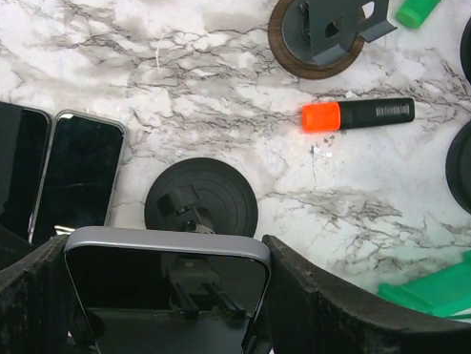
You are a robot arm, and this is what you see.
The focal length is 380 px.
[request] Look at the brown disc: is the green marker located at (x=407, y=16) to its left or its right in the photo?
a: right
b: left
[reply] a: right
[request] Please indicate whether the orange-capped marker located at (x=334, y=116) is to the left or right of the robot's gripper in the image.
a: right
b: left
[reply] a: right
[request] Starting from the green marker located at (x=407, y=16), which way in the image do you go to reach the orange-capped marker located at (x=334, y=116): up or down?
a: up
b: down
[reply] b: down
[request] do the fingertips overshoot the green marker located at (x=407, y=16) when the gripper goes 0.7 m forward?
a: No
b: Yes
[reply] b: Yes
